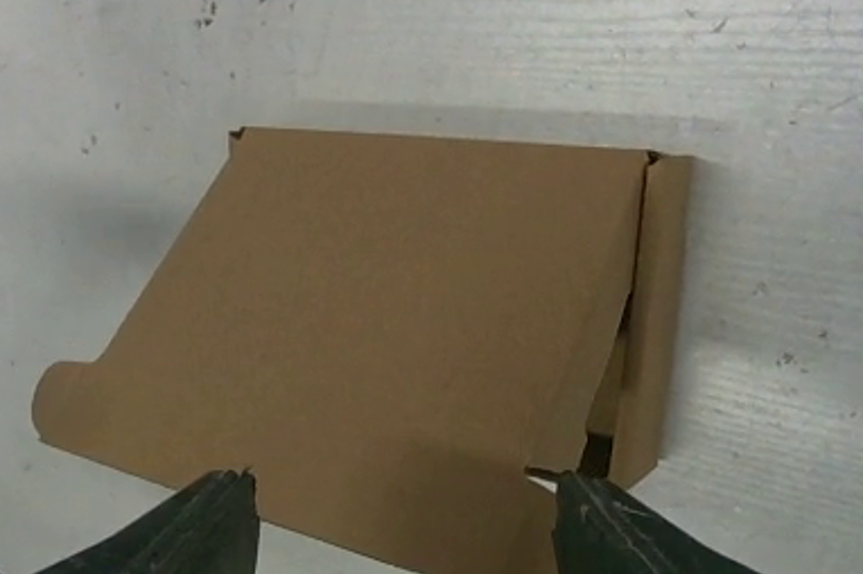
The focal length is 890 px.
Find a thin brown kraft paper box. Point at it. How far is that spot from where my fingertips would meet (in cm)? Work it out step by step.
Where the fingertips would meet: at (391, 439), depth ≈ 14.9 cm
Thin brown kraft paper box: at (380, 319), depth ≈ 20.7 cm
Ahead = object depth - fingertip depth = 20.7 - 14.9 = 5.8 cm
Right of the fingertips ≈ -0.4 cm
Down from the fingertips ≈ -2.0 cm
Straight-line distance = √(ahead² + right² + down²) = √(5.8² + (-0.4)² + (-2.0)²) = 6.1 cm
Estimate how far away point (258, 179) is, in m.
0.25
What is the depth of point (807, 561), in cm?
22.4
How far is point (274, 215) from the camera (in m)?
0.24
